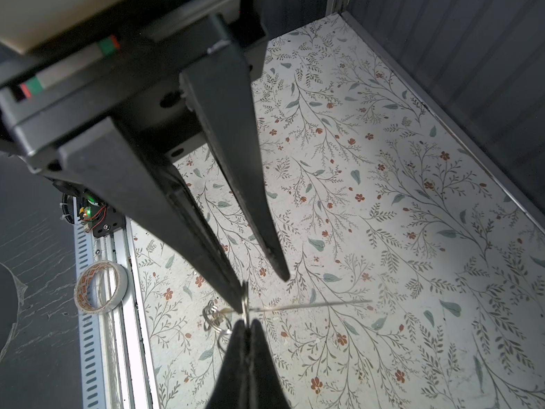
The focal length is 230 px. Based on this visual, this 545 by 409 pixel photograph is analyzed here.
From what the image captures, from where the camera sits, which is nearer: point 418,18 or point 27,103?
point 27,103

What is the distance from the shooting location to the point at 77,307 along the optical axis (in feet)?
1.397

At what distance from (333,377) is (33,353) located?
0.542m

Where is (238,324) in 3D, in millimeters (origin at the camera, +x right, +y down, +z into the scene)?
(-13, 42, 88)

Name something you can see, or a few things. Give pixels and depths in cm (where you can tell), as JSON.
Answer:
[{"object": "small wire ring", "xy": [244, 303]}, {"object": "tape roll", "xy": [120, 282], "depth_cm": 42.0}]

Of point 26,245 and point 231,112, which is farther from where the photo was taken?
point 26,245

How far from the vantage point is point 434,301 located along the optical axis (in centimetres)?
41.5

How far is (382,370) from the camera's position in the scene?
0.381 m

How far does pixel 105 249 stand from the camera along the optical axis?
46.4 cm

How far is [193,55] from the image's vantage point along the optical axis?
66mm

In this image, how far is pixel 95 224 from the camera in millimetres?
476

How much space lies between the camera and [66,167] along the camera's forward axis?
62 millimetres

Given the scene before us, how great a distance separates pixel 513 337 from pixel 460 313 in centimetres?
7.0

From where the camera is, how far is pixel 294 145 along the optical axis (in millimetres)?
538

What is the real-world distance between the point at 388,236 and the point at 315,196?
0.149 metres

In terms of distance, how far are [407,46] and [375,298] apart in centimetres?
55.7

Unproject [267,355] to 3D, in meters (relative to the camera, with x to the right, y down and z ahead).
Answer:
(-0.002, 0.045, 0.075)

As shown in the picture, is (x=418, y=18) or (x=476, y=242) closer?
(x=476, y=242)
